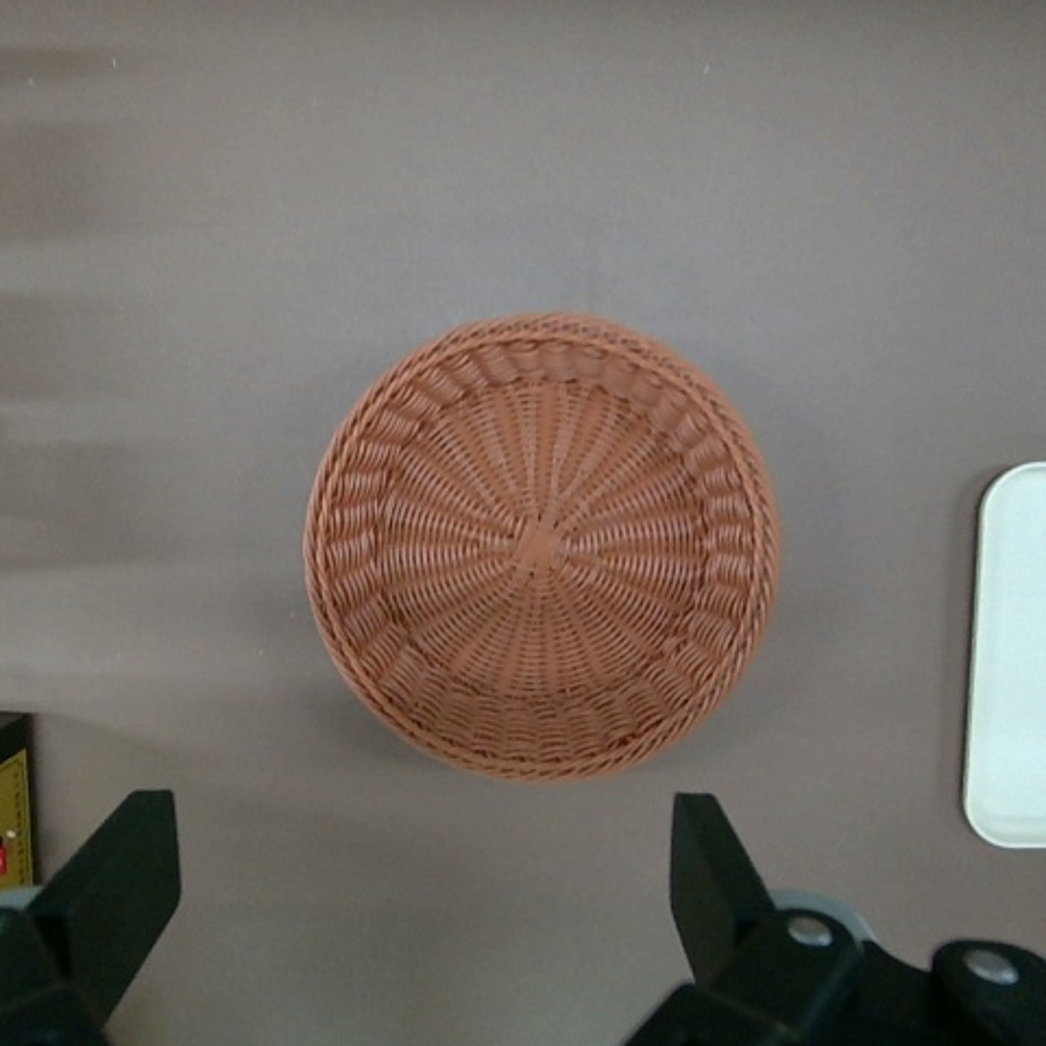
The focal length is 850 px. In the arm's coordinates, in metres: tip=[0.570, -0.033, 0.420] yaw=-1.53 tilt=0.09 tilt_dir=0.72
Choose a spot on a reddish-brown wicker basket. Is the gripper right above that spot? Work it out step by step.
Reddish-brown wicker basket: pixel (543, 532)
Where the gripper would land: (508, 556)
Error right in the picture ~ 0.024 m
Error up in the picture ~ 0.016 m
Picture right, in the arm's axes = (cos(yaw), sin(yaw)) = (cos(-1.53), sin(-1.53)) = (0.041, -0.999)
Picture up, in the arm's axes = (-sin(yaw), cos(yaw)) = (0.999, 0.041)
Move = error right * picture right + error up * picture up = 0.024 * (0.041, -0.999) + 0.016 * (0.999, 0.041) = (0.017, -0.023) m
Target = tip + move = (0.570, -0.033) + (0.017, -0.023) = (0.587, -0.056) m
Length of the move = sqrt(0.017**2 + (-0.023)**2) = 0.029 m
Lined up (within 0.02 m)? 0.029 >= 0.02, so no
